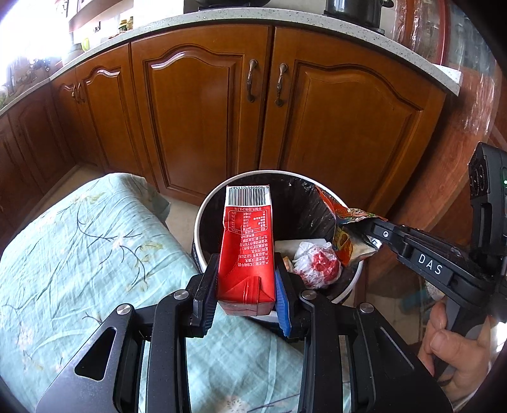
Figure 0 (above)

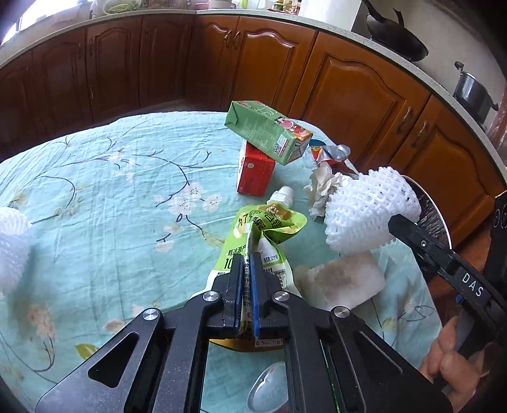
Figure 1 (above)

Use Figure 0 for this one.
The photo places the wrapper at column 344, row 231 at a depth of 15.1 centimetres.
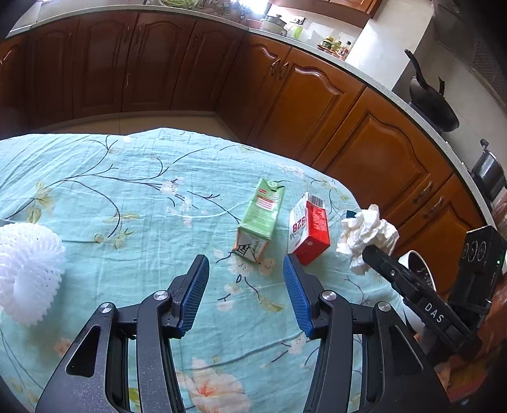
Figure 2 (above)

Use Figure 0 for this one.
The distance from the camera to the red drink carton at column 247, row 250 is 11.0 centimetres.
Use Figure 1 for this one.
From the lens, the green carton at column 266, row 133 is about 18.1 centimetres away.
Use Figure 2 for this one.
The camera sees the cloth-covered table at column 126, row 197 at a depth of 19.2 centimetres.
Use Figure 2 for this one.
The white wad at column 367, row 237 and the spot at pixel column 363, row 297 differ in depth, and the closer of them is the white wad at column 367, row 237.
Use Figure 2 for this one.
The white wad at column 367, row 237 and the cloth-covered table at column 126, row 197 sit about 25.5 centimetres from each other.
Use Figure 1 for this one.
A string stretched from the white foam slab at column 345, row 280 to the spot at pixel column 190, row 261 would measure 13.1 centimetres.
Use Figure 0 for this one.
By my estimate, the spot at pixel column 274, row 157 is 54.1 centimetres from the camera.
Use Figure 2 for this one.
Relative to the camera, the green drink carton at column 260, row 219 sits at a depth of 18.6 centimetres.
